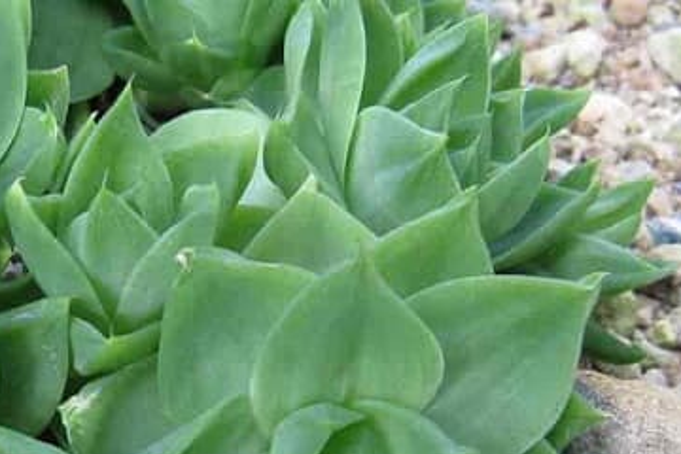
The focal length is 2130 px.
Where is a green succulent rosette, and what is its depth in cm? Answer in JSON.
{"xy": [135, 222], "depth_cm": 35.3}
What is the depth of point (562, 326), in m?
0.34
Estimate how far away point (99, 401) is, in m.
0.36
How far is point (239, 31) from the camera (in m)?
0.42
